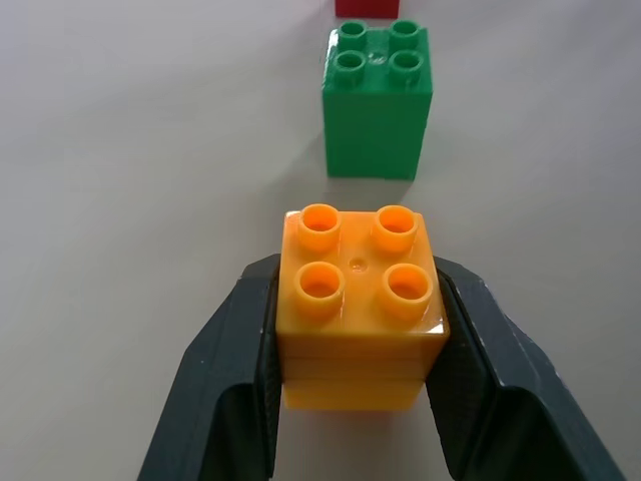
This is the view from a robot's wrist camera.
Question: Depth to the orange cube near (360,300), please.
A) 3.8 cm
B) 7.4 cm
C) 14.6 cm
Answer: B) 7.4 cm

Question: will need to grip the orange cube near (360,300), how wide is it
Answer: 3.1 cm

